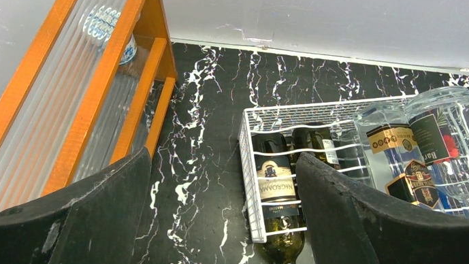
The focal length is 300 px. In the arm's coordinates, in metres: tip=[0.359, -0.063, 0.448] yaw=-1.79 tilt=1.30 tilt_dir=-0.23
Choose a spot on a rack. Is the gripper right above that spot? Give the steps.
Rack: pixel (270, 119)
Spot straight below the gripper: (212, 223)
Error right in the picture ≈ 0.099 m
Error up in the picture ≈ 0.170 m
Picture right, in the arm's axes = (cos(yaw), sin(yaw)) = (cos(-1.79), sin(-1.79)) = (-0.217, -0.976)
Picture up, in the arm's axes = (-sin(yaw), cos(yaw)) = (0.976, -0.217)
Move = error right × picture right + error up × picture up = 0.099 × (-0.217, -0.976) + 0.170 × (0.976, -0.217) = (0.144, -0.134) m
Goal = tip + move = (0.359, -0.063) + (0.144, -0.134) = (0.503, -0.197) m
Distance to move = √(0.144² + (-0.134)²) = 0.197 m
Lined up (within 0.02 m)? 0.197 ≥ 0.02, so no
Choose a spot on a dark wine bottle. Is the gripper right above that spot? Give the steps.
Dark wine bottle: pixel (282, 248)
Spot straight below the gripper: (212, 223)
Error right in the picture ≈ 0.112 m
Error up in the picture ≈ -0.043 m
Picture right, in the arm's axes = (cos(yaw), sin(yaw)) = (cos(-1.79), sin(-1.79)) = (-0.217, -0.976)
Picture up, in the arm's axes = (-sin(yaw), cos(yaw)) = (0.976, -0.217)
Move = error right × picture right + error up × picture up = 0.112 × (-0.217, -0.976) + (-0.043) × (0.976, -0.217) = (-0.066, -0.100) m
Goal = tip + move = (0.359, -0.063) + (-0.066, -0.100) = (0.293, -0.163) m
Distance to move = √((-0.066)² + (-0.100)²) = 0.120 m
Lined up (within 0.02 m)? 0.120 ≥ 0.02, so no
